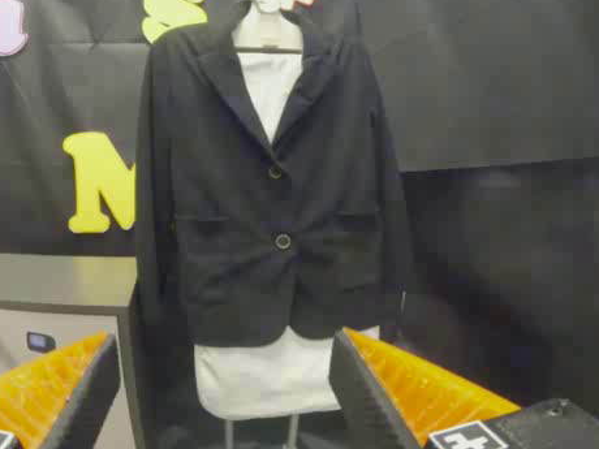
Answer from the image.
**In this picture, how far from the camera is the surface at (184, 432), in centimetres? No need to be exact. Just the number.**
120

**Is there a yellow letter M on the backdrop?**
Yes, on the left side.

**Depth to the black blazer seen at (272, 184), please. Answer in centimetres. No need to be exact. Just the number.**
69

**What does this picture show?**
A dark blazer over a white garment hangs in front of a black backdrop with colorful letter cutouts, beside a grey cabinet, with the gripper's orange fingers in the foreground.

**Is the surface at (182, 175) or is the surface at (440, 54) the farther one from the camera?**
surface at (440, 54)

